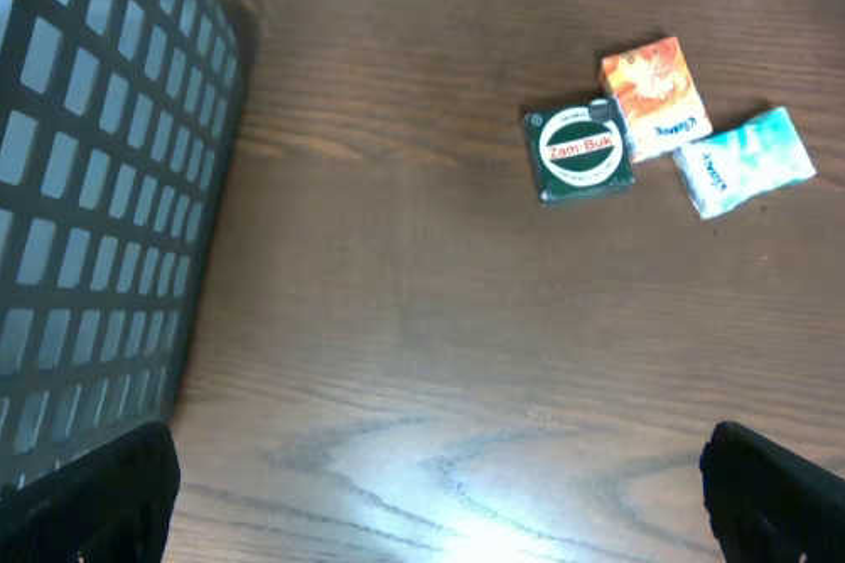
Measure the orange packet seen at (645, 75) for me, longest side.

about 2.9 inches

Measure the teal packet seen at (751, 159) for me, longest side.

about 3.0 inches

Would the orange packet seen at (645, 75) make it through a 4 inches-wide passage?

yes

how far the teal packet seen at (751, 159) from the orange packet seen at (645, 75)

about 3.5 inches

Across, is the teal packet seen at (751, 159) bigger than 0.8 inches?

yes

